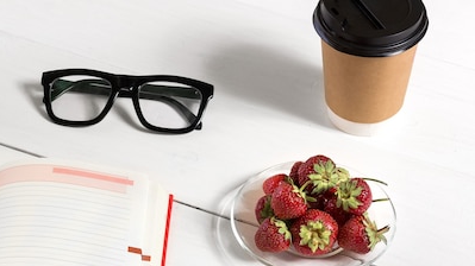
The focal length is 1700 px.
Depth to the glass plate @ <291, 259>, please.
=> 1.35 m
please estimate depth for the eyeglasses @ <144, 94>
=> 1.49 m
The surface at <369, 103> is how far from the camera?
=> 1.42 m
